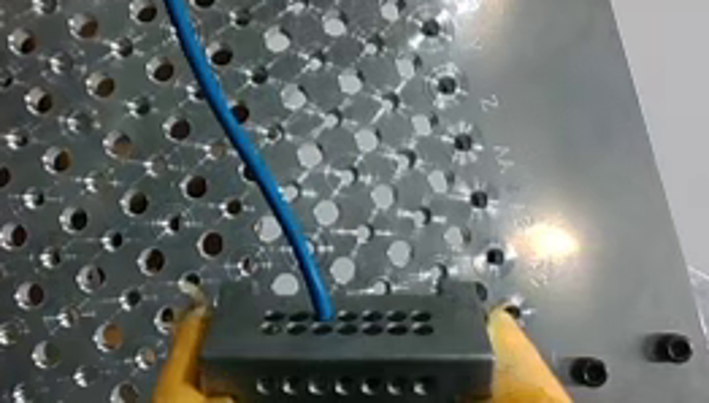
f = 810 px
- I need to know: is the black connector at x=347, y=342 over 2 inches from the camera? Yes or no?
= Yes
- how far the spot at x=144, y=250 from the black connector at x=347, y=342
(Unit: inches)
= 6.5
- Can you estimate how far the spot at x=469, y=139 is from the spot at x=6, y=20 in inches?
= 6.2
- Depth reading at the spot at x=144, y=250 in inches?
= 10.4
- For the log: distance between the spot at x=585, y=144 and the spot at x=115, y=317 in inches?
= 6.6
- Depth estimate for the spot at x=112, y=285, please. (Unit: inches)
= 10.4
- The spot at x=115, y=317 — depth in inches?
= 10.3
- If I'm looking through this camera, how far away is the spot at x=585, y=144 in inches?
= 11.0
